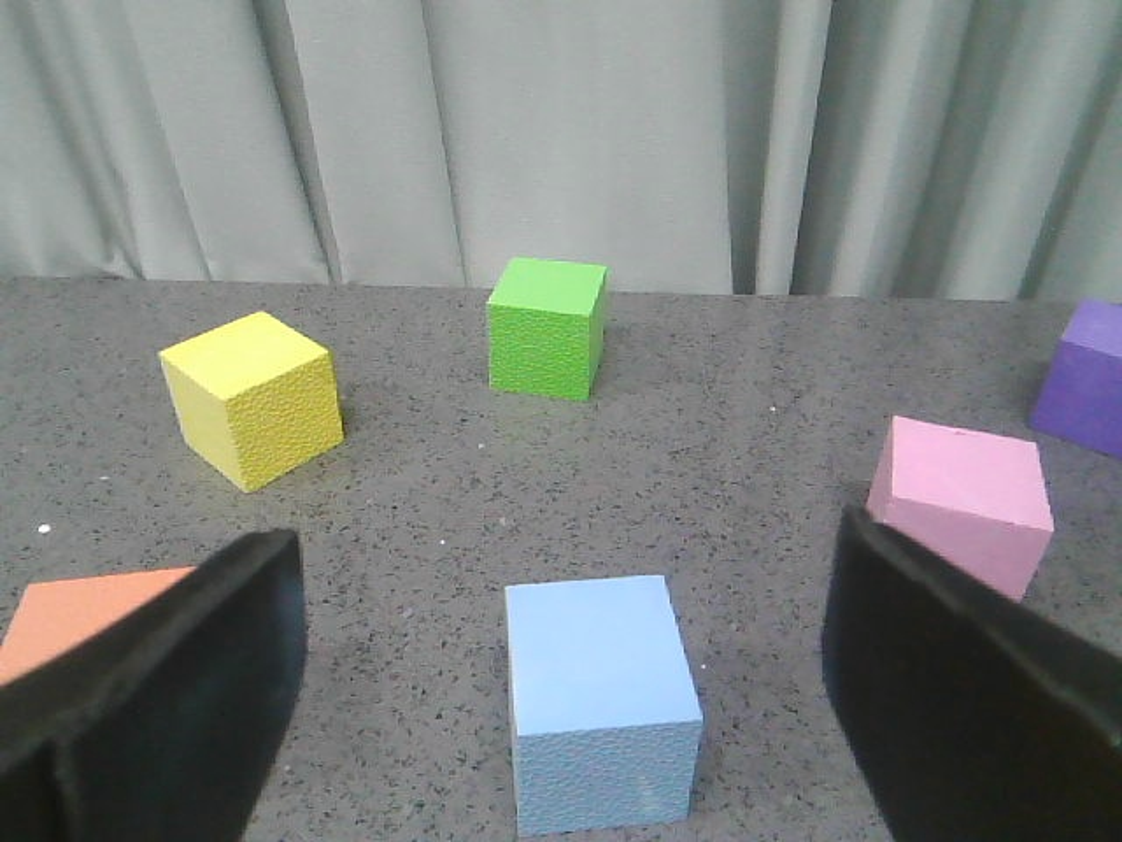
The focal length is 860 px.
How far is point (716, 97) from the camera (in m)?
0.551
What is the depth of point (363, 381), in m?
0.528
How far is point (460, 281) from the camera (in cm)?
63.1
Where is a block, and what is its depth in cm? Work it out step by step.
Pixel: (605, 711)
Edge pixels: (511, 710), (697, 697)
Size in pixels = √((697 - 511)² + (710 - 697)²) = 186 px
Actual size ≈ 6.0 cm
Depth = focal length × actual size / size in pixels = 860 × 6.0 / 186 = 27.7 cm
